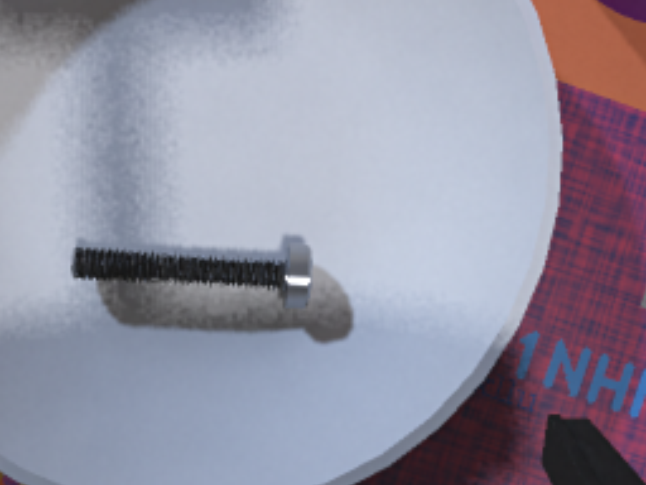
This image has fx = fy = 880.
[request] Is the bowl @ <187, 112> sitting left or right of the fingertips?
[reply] left
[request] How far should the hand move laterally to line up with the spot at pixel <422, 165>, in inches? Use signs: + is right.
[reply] +1.7
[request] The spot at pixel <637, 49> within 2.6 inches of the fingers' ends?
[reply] No.
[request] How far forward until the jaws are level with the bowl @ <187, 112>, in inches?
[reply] 3.0
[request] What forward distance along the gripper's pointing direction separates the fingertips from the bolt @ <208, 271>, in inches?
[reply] 2.1
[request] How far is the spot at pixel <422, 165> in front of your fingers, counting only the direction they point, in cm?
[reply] 6.9
